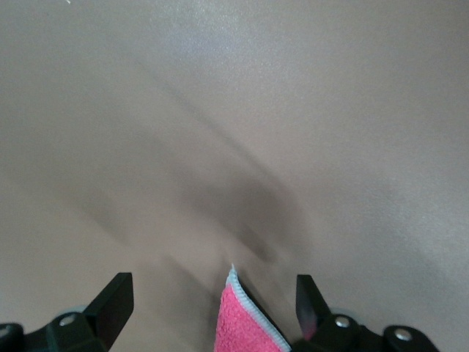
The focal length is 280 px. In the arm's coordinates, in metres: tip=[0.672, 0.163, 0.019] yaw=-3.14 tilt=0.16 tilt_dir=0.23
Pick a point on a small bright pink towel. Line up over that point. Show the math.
Small bright pink towel: at (245, 323)
Where the gripper would land: (224, 264)
Gap right in the picture ≈ 0.016 m
Gap up in the picture ≈ -0.030 m
Picture right, in the arm's axes = (cos(yaw), sin(yaw)) = (cos(-3.14), sin(-3.14)) = (-1.000, -0.002)
Picture up, in the arm's axes = (-sin(yaw), cos(yaw)) = (0.002, -1.000)
Move = gap right * picture right + gap up * picture up = 0.016 * (-1.000, -0.002) + (-0.030) * (0.002, -1.000) = (-0.016, 0.030) m
New position = tip + move = (0.672, 0.163) + (-0.016, 0.030) = (0.656, 0.193) m
Distance to move = sqrt((-0.016)^2 + 0.030^2) = 0.034 m
Lined up already (within 0.02 m)? 0.034 >= 0.02, so no
